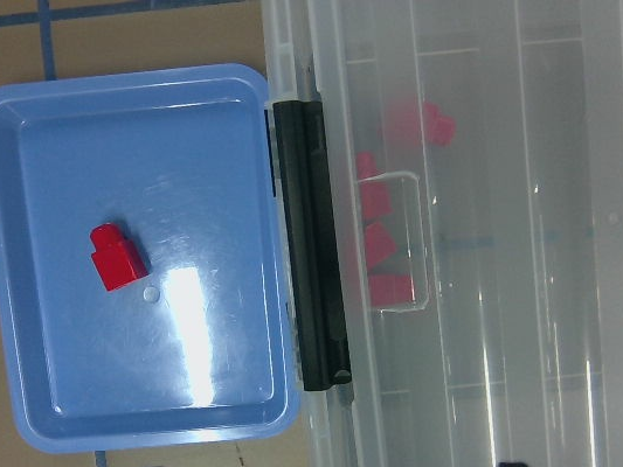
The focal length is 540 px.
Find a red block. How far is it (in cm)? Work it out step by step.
Pixel: (117, 262)
Endpoints: (99, 225), (128, 283)
Size in the image = √((128 - 99)² + (283 - 225)²) = 65 px
Physical size ≈ 5.8 cm
Depth = focal length × physical size / size in the image = 540 × 5.8 / 65 = 48.2 cm
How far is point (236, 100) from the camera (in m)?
0.489
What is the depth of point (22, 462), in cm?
53.5
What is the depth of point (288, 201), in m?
0.324
